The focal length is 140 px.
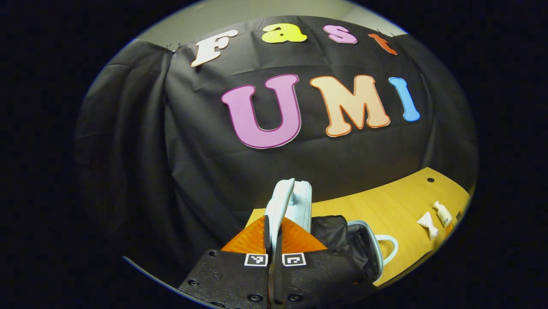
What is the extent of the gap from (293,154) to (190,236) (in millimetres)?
753

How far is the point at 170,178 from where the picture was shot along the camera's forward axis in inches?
21.58

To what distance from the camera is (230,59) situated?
42.3 centimetres

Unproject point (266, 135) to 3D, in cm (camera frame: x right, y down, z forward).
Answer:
(-3.0, -9.1, 51.1)

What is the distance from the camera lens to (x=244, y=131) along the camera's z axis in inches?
20.13

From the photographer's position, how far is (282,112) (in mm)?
481

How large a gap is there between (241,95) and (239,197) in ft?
1.688

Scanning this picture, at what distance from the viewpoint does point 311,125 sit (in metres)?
0.490

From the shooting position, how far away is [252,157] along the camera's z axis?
1.791ft

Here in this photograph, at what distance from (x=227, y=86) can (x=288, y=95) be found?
0.248 metres

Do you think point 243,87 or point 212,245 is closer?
point 243,87

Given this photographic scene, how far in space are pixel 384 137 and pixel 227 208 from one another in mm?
874

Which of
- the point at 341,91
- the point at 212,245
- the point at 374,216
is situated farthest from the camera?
the point at 212,245

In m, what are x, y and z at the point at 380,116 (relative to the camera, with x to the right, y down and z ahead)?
(0.481, -0.207, 0.454)

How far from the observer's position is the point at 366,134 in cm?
48.1

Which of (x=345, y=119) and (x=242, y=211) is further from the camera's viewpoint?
(x=242, y=211)

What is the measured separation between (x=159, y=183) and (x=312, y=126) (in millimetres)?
747

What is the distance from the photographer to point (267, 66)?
43.3 centimetres

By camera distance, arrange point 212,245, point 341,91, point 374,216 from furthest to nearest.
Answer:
1. point 212,245
2. point 341,91
3. point 374,216

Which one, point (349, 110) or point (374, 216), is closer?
point (374, 216)

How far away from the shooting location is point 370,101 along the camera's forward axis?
44.4cm

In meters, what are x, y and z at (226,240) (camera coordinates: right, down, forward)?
(-0.306, 0.606, 0.686)

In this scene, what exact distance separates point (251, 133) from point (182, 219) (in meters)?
0.639
